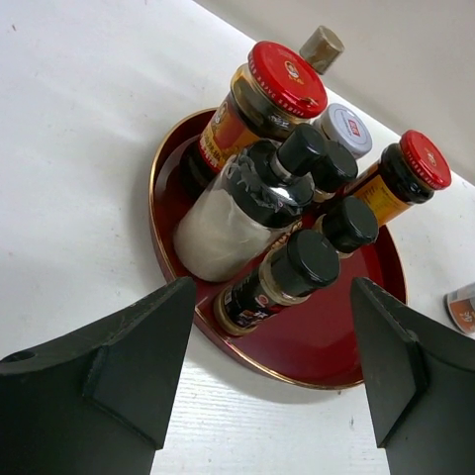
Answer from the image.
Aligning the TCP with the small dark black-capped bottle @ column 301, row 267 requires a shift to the right.
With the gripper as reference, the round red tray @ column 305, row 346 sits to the right.
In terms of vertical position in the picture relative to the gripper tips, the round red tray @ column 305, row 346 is further down.
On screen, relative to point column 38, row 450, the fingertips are higher.
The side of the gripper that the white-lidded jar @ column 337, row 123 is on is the right.
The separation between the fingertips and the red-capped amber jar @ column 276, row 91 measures 6.1 in.
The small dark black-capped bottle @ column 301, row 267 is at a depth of 8.9 in.
